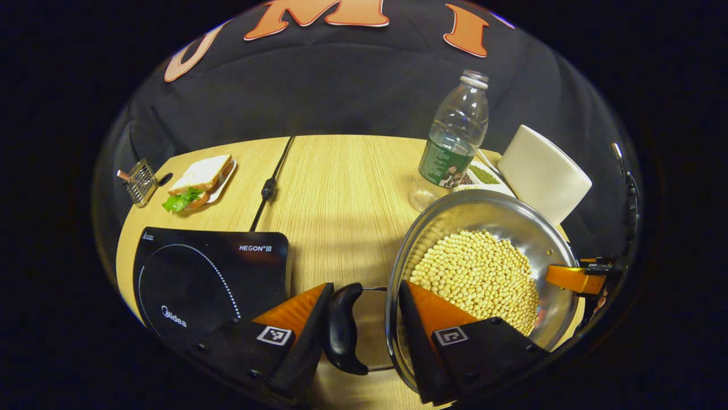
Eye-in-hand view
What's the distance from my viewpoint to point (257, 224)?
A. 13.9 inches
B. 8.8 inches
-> B
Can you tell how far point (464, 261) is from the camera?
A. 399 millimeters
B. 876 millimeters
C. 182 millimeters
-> C
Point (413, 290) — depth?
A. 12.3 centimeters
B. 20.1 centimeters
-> A
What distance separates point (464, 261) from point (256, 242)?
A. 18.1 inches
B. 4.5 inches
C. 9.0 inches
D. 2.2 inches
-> C
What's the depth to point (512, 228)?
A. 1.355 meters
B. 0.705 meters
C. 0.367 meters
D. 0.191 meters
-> D
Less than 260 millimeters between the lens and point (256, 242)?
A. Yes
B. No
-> A
